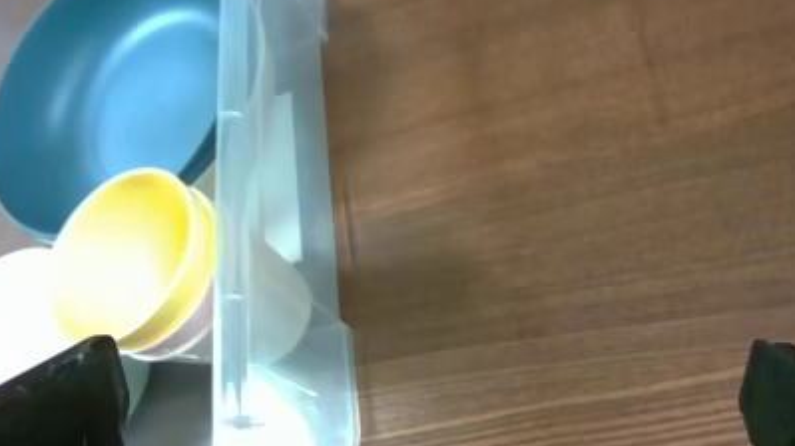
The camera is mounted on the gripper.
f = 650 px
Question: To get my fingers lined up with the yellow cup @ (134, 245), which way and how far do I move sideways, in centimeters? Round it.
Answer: 14 cm to the left

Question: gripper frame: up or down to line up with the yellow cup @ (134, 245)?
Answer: down

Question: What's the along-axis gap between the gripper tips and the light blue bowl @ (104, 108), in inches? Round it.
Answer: 14 in

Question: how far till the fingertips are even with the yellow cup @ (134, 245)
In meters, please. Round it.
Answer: 0.16 m

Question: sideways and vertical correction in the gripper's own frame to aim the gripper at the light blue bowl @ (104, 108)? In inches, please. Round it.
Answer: 10 in to the left and 4 in down

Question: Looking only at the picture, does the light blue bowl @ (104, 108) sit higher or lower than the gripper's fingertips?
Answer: higher

